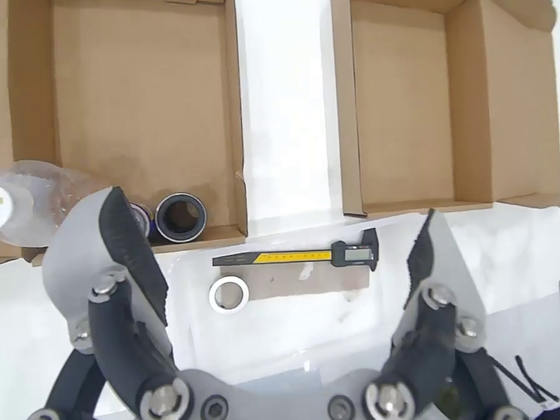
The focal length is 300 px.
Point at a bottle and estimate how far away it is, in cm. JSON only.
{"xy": [25, 200], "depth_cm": 18.3}
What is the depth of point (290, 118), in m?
0.409
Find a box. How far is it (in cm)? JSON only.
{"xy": [92, 54], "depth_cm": 33.8}
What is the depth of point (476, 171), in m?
0.447
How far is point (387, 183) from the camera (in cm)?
45.0
